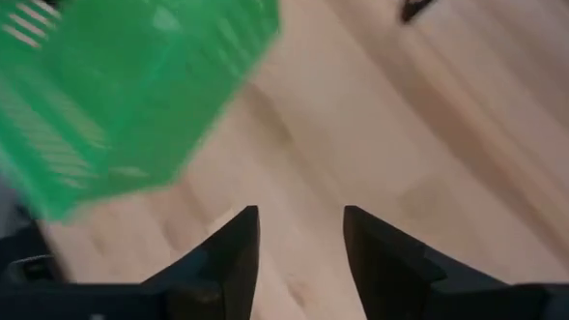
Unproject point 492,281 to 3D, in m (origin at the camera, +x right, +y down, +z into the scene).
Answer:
(0.041, 0.024, 0.062)

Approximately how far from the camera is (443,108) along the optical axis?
0.988 ft

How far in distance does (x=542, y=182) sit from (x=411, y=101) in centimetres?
13.2

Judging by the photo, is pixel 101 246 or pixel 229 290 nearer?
pixel 229 290

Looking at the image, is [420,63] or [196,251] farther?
[420,63]

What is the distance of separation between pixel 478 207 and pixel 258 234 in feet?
0.883

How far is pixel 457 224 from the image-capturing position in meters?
0.290

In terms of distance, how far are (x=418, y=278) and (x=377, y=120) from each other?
26.7cm

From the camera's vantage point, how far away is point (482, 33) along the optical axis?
0.300m

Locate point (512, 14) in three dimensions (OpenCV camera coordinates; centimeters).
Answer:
(21.1, -13.4, 29.6)

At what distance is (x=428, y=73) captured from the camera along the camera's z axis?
0.307 metres

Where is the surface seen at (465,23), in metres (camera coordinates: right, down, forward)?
(0.172, -0.130, 0.304)

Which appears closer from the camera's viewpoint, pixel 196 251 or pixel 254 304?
pixel 196 251

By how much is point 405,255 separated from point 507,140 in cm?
28.2

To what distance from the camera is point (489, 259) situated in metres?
0.283

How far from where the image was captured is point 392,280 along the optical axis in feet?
0.239

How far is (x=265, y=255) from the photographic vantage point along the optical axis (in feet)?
1.069

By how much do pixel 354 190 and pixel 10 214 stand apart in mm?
438

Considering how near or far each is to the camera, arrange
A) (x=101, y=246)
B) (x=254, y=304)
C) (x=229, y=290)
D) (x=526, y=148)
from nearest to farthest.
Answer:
(x=229, y=290) < (x=526, y=148) < (x=254, y=304) < (x=101, y=246)

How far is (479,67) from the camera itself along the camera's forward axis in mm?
298

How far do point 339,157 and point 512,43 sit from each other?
18.9 centimetres

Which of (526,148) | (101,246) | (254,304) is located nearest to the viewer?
(526,148)

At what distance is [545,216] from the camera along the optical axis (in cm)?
27.7
